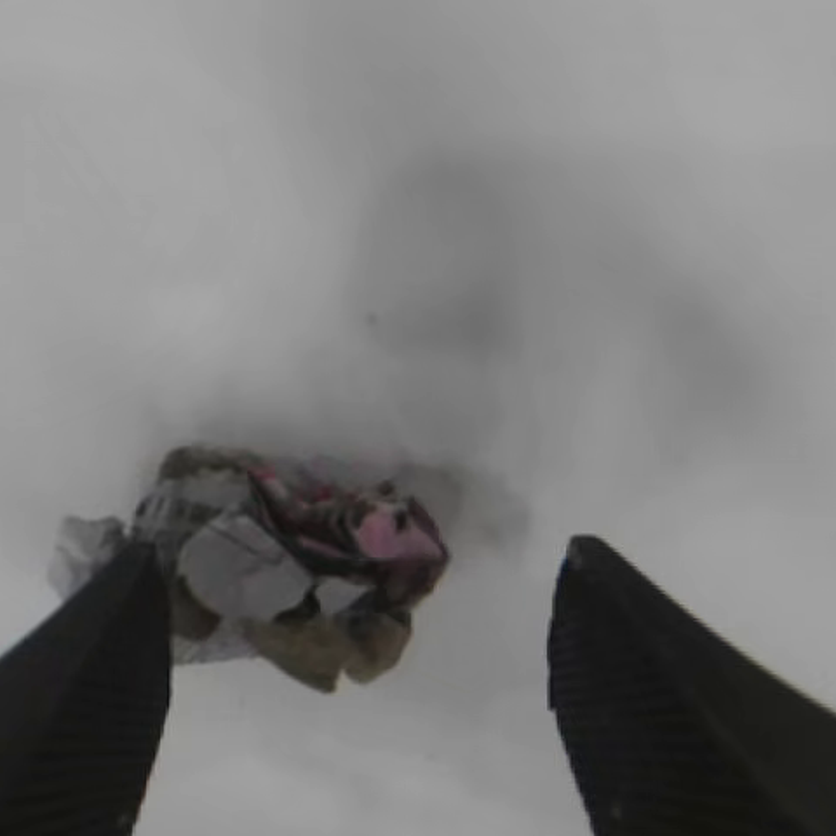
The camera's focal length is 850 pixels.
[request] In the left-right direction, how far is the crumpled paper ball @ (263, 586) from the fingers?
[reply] 13 millimeters left, more or less.
